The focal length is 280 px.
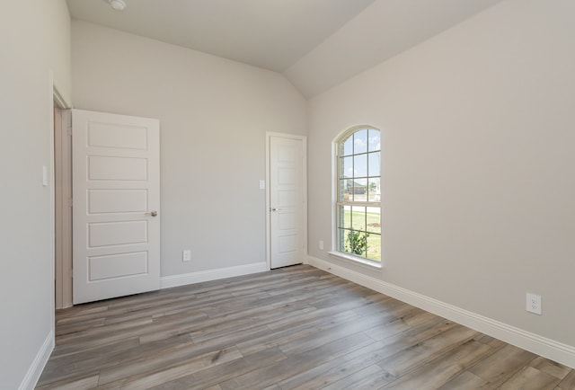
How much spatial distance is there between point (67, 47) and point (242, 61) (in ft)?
6.55

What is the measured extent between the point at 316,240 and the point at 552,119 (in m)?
3.10

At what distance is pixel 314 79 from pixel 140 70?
7.58 feet

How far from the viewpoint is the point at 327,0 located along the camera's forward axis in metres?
2.71

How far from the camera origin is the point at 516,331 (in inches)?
85.4

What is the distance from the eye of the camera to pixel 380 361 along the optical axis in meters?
1.95

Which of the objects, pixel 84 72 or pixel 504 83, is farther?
pixel 84 72

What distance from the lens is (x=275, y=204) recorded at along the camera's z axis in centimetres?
431

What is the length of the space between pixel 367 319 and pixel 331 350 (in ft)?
2.17

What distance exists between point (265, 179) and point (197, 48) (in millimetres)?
1973

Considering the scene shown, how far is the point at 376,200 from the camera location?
11.5ft

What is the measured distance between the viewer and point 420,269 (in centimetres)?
289

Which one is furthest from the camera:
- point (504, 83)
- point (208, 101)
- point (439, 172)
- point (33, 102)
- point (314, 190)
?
point (314, 190)

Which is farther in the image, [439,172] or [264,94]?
[264,94]

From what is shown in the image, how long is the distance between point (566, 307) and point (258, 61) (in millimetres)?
4122

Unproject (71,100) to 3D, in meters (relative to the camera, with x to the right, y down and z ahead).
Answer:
(-2.35, -1.03, 3.00)

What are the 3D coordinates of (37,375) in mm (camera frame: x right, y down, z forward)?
(-1595, 1148, 1762)

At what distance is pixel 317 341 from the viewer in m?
2.21

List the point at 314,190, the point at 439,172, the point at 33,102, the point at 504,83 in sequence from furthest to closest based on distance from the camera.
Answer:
the point at 314,190 → the point at 439,172 → the point at 504,83 → the point at 33,102

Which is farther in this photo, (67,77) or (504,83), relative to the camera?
(67,77)

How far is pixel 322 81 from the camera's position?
4.04 meters

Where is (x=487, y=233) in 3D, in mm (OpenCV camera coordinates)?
(1710, 327, 2363)

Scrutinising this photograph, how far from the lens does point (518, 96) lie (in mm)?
2154
